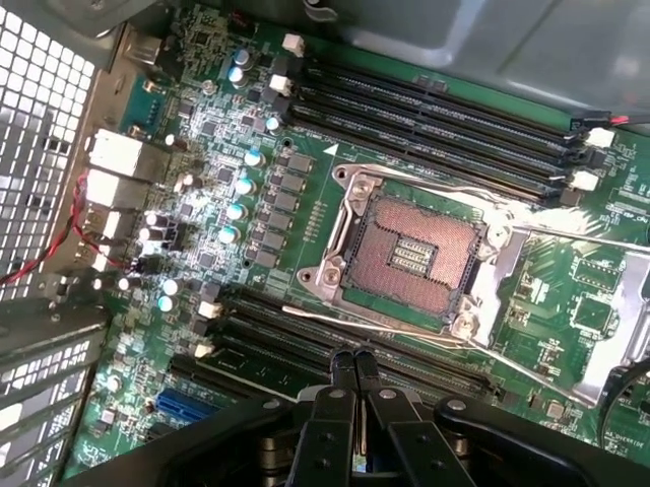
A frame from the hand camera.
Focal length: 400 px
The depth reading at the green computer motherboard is 0.21 m.
